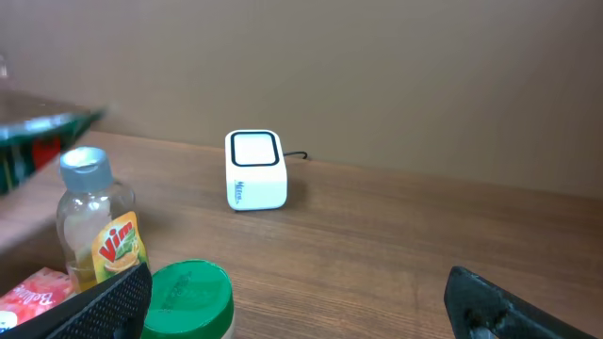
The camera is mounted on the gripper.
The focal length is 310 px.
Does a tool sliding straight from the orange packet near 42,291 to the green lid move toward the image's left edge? no
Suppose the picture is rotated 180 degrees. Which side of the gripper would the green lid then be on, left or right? right
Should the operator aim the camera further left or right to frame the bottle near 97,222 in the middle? left
